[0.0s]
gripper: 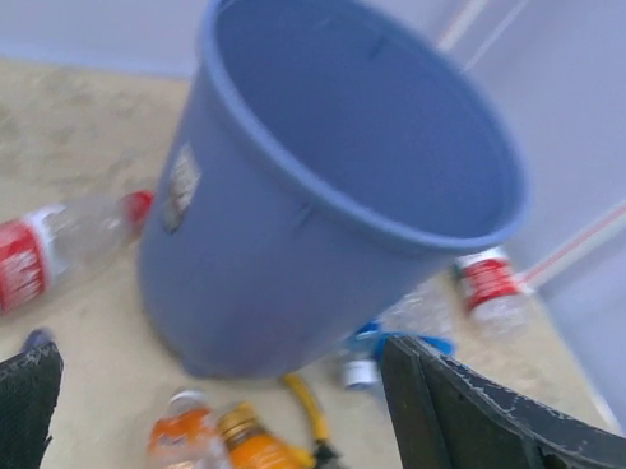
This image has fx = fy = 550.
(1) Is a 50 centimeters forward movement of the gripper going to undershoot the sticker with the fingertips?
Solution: no
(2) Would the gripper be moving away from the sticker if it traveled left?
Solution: no
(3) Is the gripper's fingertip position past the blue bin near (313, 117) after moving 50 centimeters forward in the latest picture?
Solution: yes
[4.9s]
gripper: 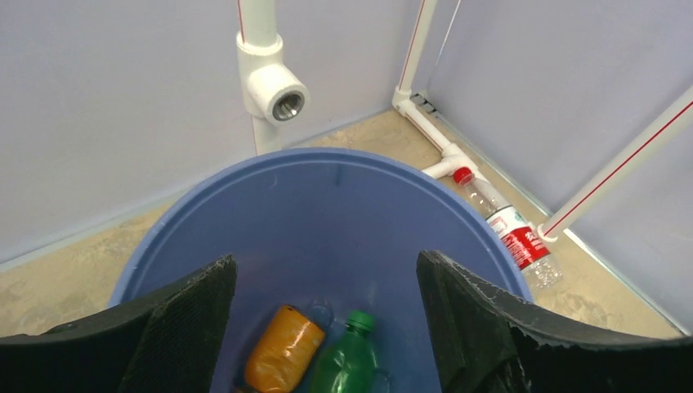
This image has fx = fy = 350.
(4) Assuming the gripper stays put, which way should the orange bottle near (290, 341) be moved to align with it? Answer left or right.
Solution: right
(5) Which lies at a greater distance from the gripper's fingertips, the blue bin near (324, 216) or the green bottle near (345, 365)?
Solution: green bottle
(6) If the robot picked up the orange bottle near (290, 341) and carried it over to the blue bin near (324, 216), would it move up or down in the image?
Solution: up
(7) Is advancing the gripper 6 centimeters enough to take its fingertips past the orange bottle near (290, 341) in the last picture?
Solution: yes
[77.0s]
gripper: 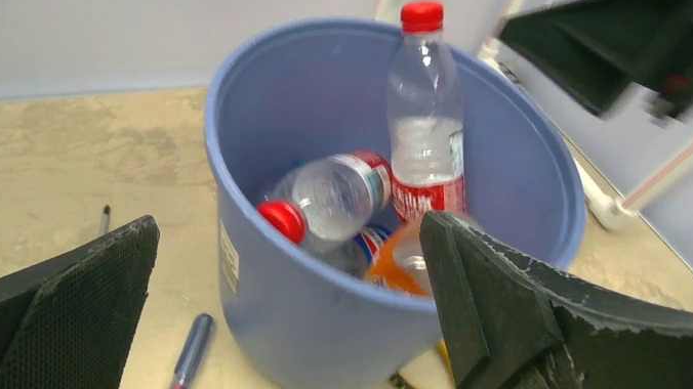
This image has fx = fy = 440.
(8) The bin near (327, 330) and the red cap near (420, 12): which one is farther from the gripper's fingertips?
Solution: red cap
